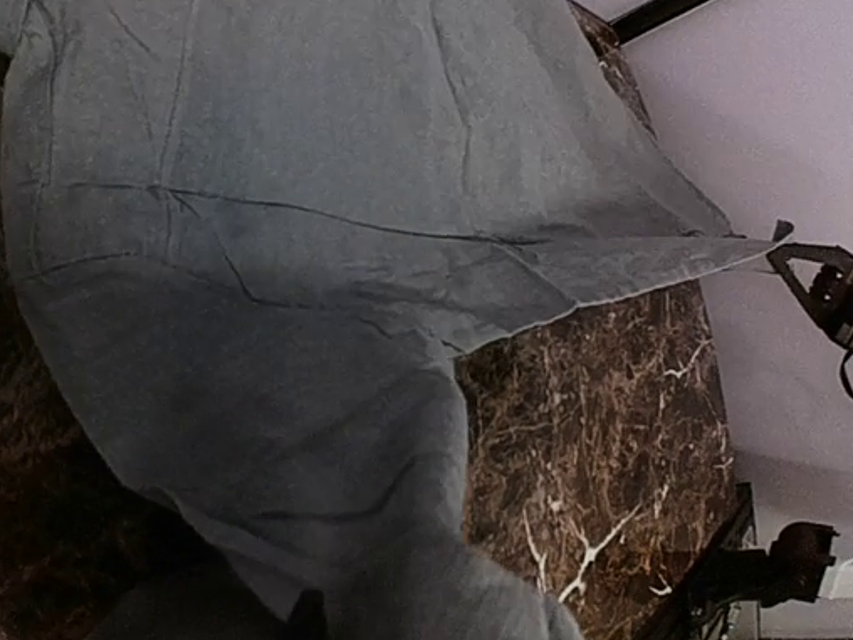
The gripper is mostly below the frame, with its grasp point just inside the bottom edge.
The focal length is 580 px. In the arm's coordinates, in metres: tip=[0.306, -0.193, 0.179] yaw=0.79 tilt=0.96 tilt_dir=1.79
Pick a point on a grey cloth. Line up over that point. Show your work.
Grey cloth: at (323, 152)
Spot straight below the gripper: (124, 542)
Offset right in the picture ~ 0.086 m
Offset up in the picture ~ 0.207 m
Picture right, in the arm's axes = (cos(yaw), sin(yaw)) = (cos(0.79), sin(0.79)) = (0.704, 0.710)
Picture up, in the arm's axes = (-sin(yaw), cos(yaw)) = (-0.710, 0.704)
Move = offset right * picture right + offset up * picture up = 0.086 * (0.704, 0.710) + 0.207 * (-0.710, 0.704) = (-0.086, 0.207) m
New position = tip + move = (0.306, -0.193) + (-0.086, 0.207) = (0.220, 0.014) m
Length of the move = sqrt((-0.086)**2 + 0.207**2) = 0.224 m
Lined up to begin with (within 0.02 m)? 0.224 >= 0.02, so no
